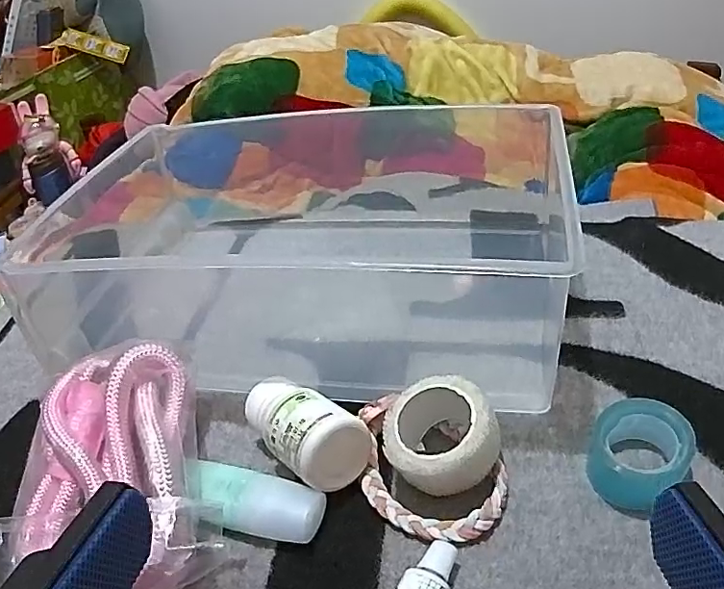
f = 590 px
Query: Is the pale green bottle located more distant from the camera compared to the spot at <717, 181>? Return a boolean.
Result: False
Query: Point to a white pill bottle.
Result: <304, 434>
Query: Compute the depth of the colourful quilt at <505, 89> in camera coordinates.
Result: Approximately 843 millimetres.
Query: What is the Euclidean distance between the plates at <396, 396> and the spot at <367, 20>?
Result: Plates not visible.
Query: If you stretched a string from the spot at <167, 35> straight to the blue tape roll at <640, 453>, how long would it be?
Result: Approximately 1984 millimetres.
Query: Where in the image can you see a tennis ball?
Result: Not in this picture.
